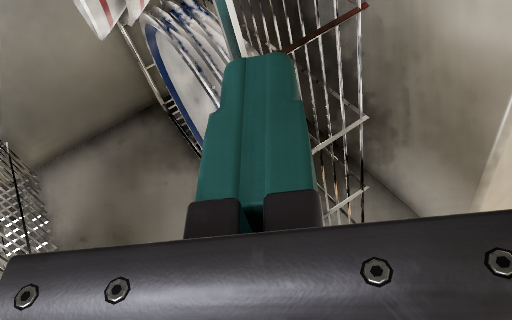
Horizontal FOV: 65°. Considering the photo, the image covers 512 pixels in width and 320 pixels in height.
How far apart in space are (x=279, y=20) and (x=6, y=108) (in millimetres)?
325

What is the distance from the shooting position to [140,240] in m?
0.412

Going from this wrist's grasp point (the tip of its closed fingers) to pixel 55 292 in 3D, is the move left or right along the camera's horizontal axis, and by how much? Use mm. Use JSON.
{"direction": "left", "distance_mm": 40}

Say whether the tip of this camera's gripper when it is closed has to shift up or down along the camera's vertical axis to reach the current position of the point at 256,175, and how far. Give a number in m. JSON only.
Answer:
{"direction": "down", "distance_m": 0.022}

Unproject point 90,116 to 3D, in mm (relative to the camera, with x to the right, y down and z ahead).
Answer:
(-214, -56, 516)

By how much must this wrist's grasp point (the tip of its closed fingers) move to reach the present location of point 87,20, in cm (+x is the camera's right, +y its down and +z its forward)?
(-9.0, -5.3, 7.4)

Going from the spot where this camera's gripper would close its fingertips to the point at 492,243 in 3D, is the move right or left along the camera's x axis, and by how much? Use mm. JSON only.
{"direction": "right", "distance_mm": 32}

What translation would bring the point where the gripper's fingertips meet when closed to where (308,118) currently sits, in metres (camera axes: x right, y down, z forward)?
(0.058, -0.030, 0.340)

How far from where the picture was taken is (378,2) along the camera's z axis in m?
0.258

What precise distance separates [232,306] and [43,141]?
1.693ft

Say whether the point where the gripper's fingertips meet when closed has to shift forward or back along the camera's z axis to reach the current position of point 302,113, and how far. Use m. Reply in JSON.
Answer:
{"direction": "back", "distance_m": 0.034}

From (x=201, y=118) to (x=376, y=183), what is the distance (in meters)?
0.183

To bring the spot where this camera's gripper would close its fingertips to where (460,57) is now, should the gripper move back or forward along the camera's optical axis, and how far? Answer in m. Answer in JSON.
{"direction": "forward", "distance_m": 0.094}

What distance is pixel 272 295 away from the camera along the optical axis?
6.2 centimetres

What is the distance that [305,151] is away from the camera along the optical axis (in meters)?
0.088

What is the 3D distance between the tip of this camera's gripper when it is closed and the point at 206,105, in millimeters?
202

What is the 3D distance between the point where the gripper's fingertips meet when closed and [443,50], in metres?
0.153

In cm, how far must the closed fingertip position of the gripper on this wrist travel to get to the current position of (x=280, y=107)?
3.2

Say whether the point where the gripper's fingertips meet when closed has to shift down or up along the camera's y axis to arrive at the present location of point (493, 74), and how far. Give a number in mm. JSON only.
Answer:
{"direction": "up", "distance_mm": 26}

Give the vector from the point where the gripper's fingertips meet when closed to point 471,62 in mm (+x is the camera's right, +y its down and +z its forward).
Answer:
(115, -35, 89)
